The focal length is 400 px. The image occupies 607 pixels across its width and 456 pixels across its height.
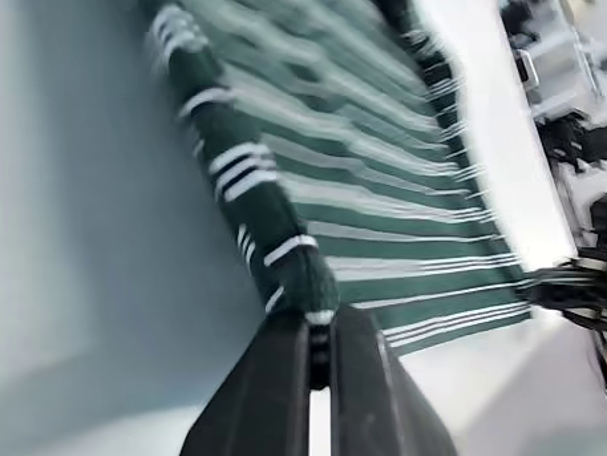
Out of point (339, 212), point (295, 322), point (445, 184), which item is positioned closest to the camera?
point (295, 322)

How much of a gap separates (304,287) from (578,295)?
0.383 metres

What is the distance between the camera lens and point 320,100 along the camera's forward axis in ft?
0.683

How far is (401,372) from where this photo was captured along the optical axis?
6.8cm

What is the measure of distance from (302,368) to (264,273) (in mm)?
30

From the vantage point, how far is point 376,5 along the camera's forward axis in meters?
0.312

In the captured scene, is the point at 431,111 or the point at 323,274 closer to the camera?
the point at 323,274

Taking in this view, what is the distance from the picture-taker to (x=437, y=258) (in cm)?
25.1

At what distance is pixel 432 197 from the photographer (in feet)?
0.920

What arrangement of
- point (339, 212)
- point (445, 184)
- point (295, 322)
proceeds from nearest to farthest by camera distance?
point (295, 322) < point (339, 212) < point (445, 184)

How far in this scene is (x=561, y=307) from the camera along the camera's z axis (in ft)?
1.232

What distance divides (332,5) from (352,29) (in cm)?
2.0

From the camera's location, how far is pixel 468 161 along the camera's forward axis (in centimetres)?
35.4

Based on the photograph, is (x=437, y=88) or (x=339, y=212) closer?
(x=339, y=212)

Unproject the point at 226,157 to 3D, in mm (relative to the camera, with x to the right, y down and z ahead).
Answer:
(-19, -17, 101)

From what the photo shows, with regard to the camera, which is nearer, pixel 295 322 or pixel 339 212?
pixel 295 322

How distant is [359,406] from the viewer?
0.059m

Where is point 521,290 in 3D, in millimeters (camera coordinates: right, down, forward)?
(204, 59, 370)

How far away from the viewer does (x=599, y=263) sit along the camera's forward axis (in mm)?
367

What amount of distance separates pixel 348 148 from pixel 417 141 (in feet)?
0.325

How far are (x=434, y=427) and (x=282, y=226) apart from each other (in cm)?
5.2

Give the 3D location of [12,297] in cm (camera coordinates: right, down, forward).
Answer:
(-7.2, 1.7, 9.8)

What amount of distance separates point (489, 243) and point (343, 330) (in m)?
0.295
